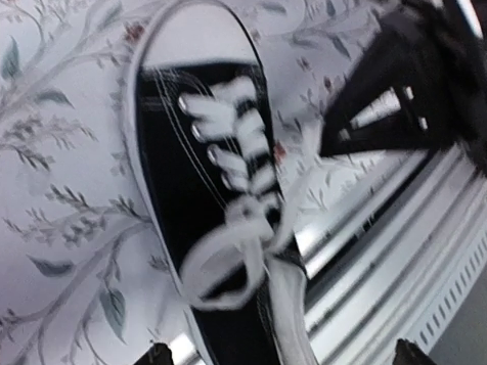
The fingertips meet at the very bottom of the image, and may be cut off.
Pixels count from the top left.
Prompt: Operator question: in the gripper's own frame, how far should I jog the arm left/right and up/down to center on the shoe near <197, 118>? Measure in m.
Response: left: 0.047 m, up: 0.041 m

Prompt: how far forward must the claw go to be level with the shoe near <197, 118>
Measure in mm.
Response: 121 mm

